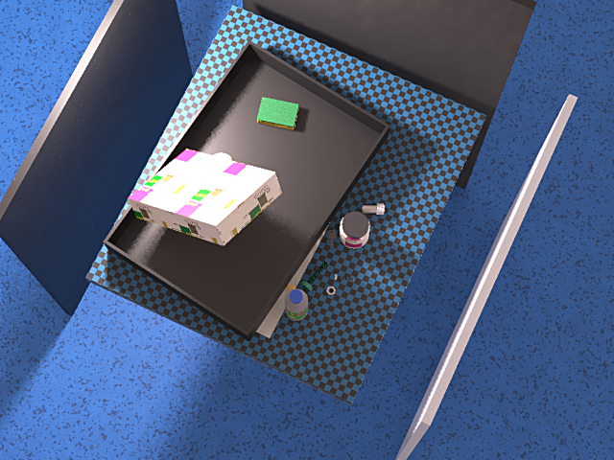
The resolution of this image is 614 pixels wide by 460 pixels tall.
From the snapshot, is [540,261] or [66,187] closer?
[66,187]

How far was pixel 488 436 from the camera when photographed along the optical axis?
145.99 inches

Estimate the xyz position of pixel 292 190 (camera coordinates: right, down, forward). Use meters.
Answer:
(-0.035, -0.095, 3.102)

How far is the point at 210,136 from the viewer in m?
3.139

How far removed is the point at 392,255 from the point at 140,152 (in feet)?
3.265

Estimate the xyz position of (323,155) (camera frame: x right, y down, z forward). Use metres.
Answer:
(0.040, -0.178, 3.125)

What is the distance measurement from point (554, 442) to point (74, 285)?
1.431 metres

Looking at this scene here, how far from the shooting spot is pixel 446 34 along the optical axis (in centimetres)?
299.5

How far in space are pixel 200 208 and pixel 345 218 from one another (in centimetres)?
34.9

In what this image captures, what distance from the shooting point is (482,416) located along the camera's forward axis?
146.59 inches

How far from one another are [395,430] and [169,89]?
1168 millimetres

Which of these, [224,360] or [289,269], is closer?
[289,269]

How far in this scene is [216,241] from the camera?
282.3cm

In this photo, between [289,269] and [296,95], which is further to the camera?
[296,95]

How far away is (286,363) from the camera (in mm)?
2993

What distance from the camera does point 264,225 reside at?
3.079 m

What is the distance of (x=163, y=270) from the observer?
305.0cm
